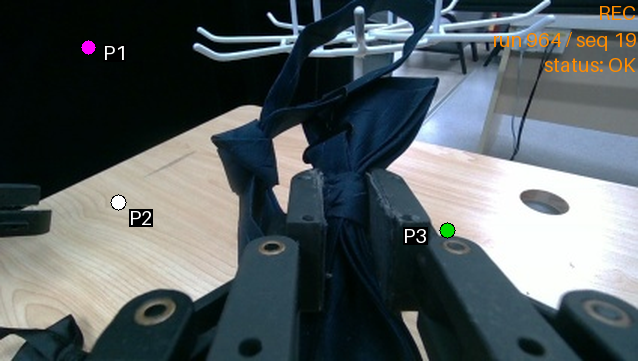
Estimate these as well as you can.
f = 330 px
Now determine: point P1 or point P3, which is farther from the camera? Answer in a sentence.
I think point P1.
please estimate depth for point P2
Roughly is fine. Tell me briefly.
Looks like 414 millimetres.
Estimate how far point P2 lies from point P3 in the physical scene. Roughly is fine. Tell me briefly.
Around 399 millimetres.
